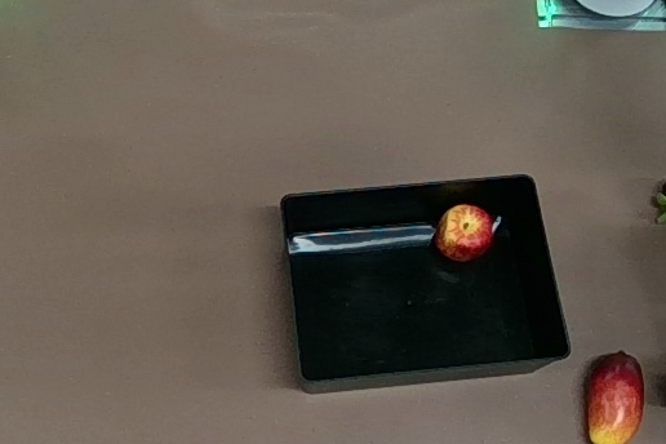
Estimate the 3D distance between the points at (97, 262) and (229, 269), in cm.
17.8
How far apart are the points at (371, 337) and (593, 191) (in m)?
0.379
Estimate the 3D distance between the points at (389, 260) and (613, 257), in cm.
30.2
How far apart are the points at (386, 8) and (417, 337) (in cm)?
51.3
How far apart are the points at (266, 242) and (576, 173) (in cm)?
44.2
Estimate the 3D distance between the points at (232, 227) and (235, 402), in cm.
24.1
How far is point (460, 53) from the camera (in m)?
1.236
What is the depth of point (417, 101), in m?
1.210
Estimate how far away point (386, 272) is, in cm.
112.3
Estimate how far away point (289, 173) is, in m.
1.173
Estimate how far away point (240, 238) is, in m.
1.144
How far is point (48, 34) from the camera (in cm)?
124.7
